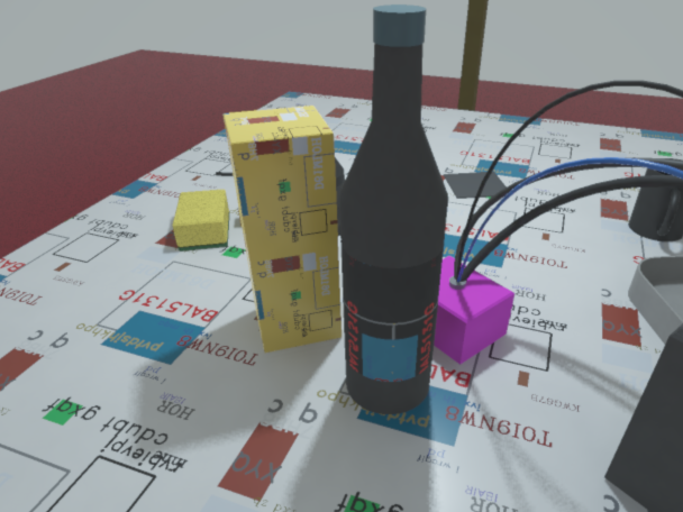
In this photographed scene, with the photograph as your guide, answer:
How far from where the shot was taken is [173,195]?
2.603 feet

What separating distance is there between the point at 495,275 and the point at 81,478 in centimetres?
45.3

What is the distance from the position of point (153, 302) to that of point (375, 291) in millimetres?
313

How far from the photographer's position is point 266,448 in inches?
15.89

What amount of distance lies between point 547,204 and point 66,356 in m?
0.47

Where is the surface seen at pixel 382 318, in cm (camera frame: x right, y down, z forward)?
(3.0, 4.6, 37.1)

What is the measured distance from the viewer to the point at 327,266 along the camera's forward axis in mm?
462

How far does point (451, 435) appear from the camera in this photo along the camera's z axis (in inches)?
16.01

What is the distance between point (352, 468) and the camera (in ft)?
1.26

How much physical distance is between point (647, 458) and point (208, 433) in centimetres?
32.8

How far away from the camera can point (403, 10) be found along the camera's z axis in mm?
290

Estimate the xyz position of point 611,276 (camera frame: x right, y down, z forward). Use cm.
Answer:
(31.7, 2.4, 58.5)

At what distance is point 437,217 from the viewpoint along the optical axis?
338 millimetres

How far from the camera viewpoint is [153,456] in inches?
15.83

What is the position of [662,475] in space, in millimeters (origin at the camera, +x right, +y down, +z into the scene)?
(215, 147, 324)

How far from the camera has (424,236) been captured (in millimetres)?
338
